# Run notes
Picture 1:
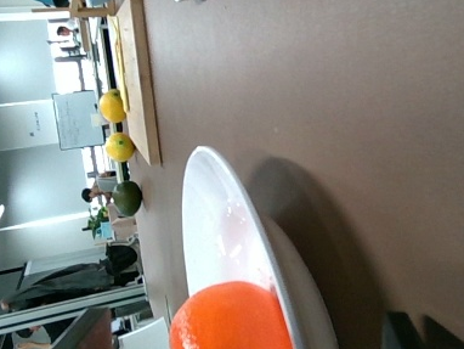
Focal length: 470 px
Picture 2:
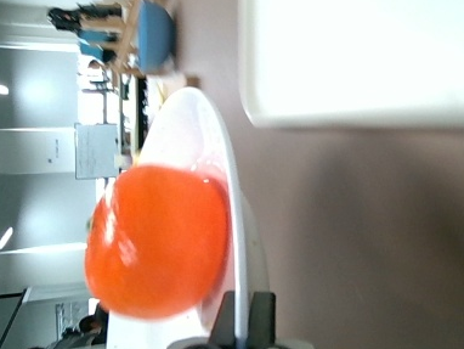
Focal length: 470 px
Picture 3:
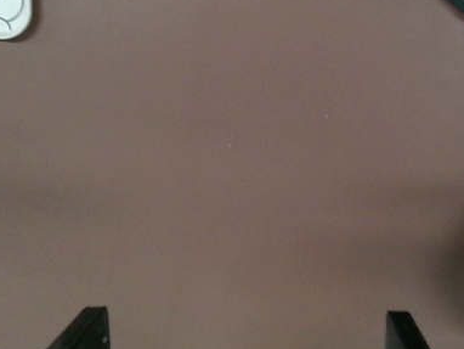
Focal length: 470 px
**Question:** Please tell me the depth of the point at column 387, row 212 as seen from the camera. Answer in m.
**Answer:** 0.561 m

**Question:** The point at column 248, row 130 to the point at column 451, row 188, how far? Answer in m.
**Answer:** 0.255 m

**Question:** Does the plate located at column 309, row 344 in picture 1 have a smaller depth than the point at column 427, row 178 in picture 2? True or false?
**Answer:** True

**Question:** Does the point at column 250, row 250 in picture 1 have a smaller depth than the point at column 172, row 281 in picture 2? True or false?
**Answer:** False

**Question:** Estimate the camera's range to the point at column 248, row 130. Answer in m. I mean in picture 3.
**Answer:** 0.551 m

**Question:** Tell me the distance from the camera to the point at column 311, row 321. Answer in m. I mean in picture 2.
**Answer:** 0.296 m

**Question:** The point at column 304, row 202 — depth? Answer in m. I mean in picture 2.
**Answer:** 0.302 m

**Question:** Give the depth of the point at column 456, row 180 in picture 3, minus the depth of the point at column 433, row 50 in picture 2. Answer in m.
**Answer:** 0.375 m

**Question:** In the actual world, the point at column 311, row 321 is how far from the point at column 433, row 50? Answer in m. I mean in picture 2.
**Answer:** 0.191 m

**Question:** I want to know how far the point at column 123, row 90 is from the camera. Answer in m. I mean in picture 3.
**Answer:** 0.553 m

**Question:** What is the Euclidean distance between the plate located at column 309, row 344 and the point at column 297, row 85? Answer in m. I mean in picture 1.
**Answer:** 0.103 m

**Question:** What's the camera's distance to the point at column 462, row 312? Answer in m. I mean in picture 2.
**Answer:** 0.164 m

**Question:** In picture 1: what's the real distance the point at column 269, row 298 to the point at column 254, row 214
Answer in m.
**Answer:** 0.076 m

